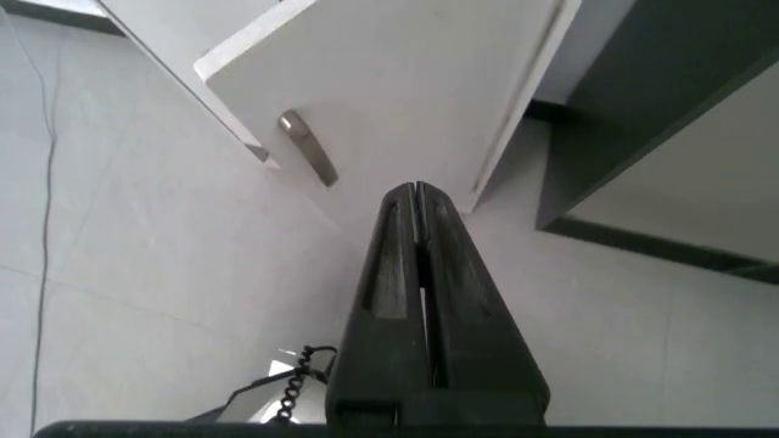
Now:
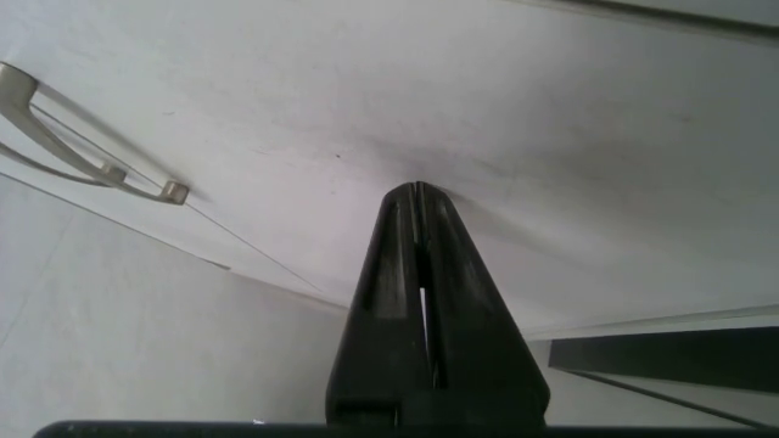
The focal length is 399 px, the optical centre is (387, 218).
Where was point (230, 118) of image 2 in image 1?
out of view
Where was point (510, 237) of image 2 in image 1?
out of view
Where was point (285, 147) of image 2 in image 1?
out of view
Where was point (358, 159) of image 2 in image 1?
out of view
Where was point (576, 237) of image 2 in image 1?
out of view
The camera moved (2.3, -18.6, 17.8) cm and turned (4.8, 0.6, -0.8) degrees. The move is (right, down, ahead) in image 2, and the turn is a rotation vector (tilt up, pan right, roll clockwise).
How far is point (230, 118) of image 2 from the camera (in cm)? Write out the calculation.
Same point in image 1: out of view, so can't triangulate
Estimated depth ≈ 16.9 cm
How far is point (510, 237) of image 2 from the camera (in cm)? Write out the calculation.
Same point in image 1: out of view, so can't triangulate
Estimated depth ≈ 19.2 cm
